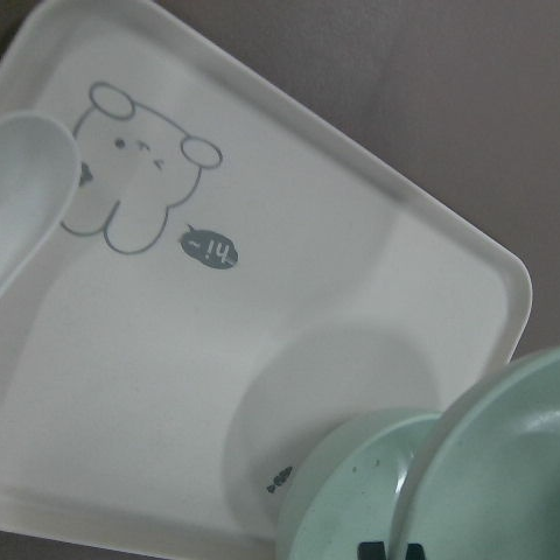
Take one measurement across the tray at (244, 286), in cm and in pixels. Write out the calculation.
Real size ~ 28.0 cm
Opposite edges: (16, 279), (527, 279)
Size in the image = 527 - 16 = 511 px
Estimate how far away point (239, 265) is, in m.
0.262
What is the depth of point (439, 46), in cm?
30.1
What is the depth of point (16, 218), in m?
0.205
